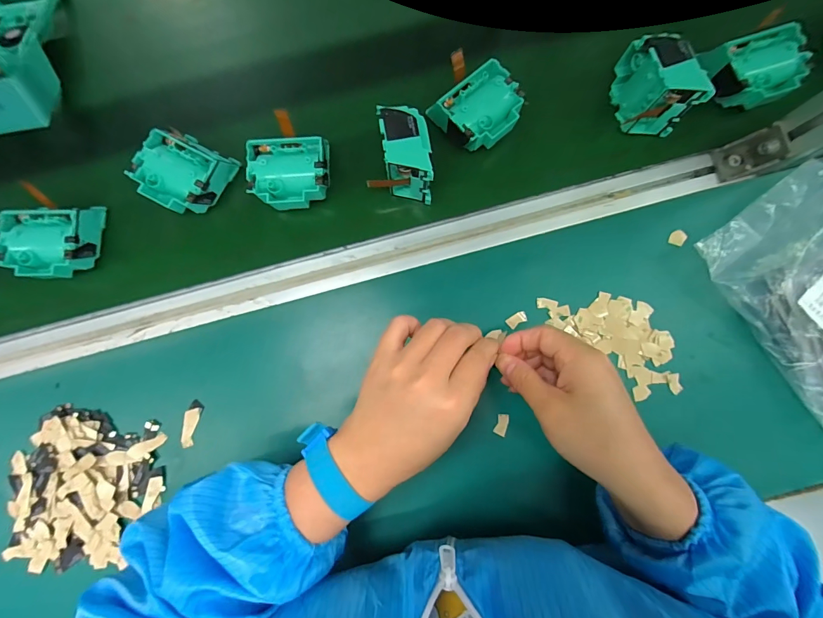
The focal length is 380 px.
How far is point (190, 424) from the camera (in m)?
0.375
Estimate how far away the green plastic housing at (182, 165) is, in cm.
39.3
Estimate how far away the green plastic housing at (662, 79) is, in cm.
37.0
